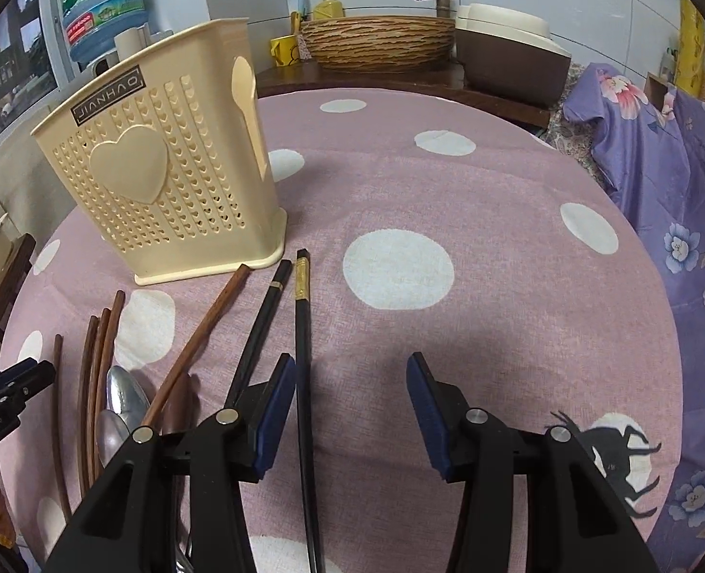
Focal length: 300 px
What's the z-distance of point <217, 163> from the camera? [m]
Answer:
0.131 meters.
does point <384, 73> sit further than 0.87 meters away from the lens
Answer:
No.
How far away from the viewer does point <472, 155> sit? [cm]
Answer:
27.0 centimeters.
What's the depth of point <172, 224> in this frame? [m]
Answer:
0.157 meters.
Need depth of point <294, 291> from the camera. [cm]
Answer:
17.9 centimeters.
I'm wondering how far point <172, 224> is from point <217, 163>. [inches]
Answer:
2.2 inches.
